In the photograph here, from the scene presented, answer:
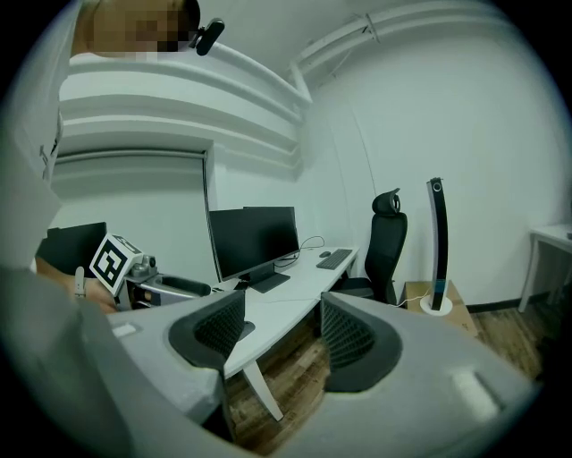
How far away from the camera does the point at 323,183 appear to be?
1438mm

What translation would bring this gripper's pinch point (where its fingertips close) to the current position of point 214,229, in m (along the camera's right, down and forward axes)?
(-0.304, -0.041, 0.451)

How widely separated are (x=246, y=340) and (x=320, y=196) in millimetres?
1441

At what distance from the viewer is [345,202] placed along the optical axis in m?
1.32

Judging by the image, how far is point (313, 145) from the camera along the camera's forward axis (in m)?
1.43

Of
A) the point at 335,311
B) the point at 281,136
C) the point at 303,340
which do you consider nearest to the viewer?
the point at 335,311

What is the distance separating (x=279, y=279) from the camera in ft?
2.48

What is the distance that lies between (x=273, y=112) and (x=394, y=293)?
1.62 m

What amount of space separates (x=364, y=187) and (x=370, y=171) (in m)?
0.17

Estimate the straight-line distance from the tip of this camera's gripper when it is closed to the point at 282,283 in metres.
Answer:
0.67

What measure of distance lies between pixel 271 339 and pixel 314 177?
59.70 inches

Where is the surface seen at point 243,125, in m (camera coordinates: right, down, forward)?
(-0.379, -0.915, 1.030)

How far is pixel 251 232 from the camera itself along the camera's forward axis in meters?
0.68

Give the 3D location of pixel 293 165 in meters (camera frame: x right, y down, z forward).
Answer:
(0.100, -0.740, 1.562)

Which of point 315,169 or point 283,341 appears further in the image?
point 315,169

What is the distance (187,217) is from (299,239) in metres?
1.14

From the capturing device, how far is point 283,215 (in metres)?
0.87

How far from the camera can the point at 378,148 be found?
1020mm

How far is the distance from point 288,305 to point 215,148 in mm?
1120

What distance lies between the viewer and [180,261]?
0.82 meters

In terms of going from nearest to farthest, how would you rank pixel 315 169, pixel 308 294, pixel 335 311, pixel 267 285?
1. pixel 335 311
2. pixel 308 294
3. pixel 267 285
4. pixel 315 169

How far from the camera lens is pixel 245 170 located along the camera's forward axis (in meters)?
1.09

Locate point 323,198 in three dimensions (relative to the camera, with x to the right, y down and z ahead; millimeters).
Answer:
(432, -320, 1465)

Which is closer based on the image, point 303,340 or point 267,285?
point 267,285

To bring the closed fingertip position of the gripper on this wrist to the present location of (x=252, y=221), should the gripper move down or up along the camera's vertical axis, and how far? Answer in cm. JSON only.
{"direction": "up", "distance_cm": 8.1}

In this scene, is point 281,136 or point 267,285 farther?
point 281,136

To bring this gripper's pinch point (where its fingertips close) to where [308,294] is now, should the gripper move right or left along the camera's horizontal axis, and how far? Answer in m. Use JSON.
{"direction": "right", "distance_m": 0.113}
